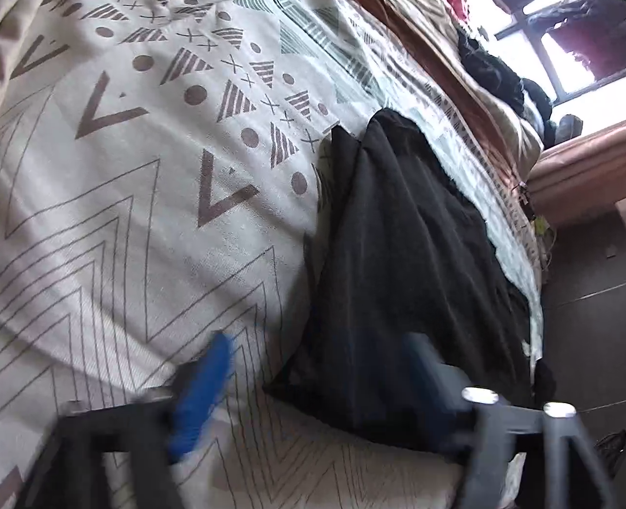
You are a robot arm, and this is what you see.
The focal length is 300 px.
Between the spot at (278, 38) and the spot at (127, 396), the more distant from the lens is the spot at (278, 38).
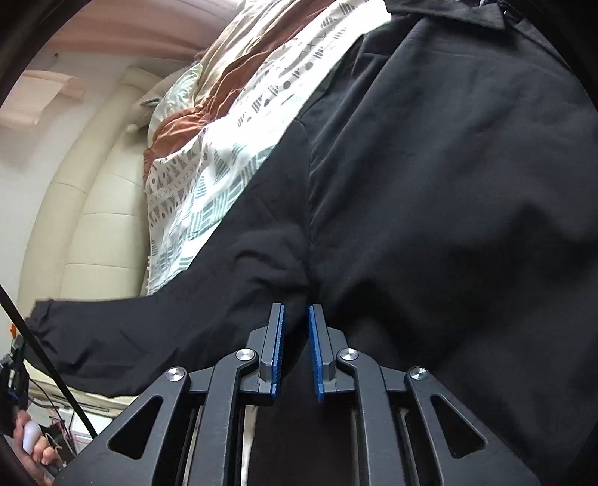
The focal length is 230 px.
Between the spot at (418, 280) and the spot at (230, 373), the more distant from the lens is the spot at (418, 280).
